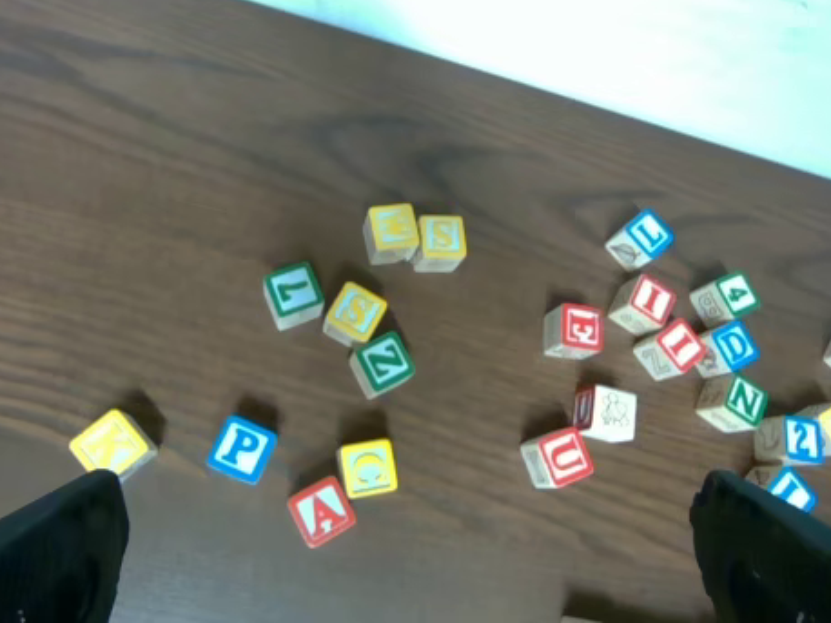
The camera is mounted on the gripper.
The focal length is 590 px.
breadth of the yellow cube at (x=367, y=458): 0.031 m.
